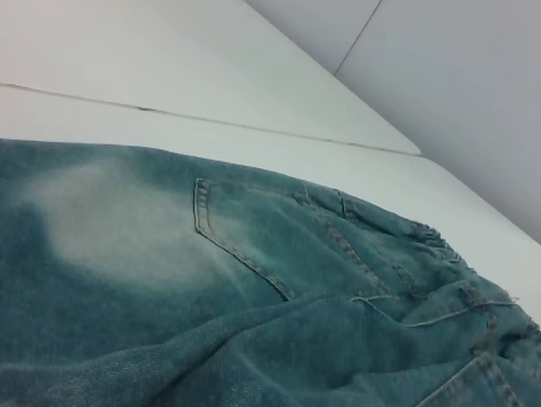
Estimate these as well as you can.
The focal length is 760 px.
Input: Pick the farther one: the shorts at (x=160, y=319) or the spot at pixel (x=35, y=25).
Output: The spot at pixel (x=35, y=25).
